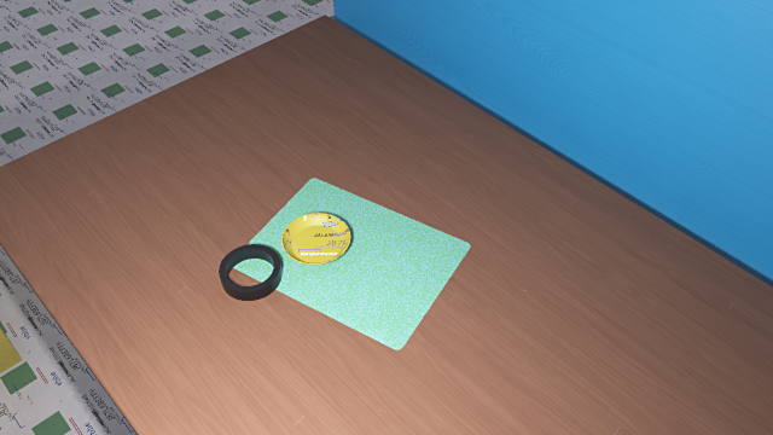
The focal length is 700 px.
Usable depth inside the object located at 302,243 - 1.5 centimetres
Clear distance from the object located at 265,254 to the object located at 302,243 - 1.5 centimetres
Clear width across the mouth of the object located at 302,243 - 11.1 centimetres
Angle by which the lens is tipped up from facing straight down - 43°
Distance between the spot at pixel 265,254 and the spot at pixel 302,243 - 6.8 centimetres
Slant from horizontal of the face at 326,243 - 0°
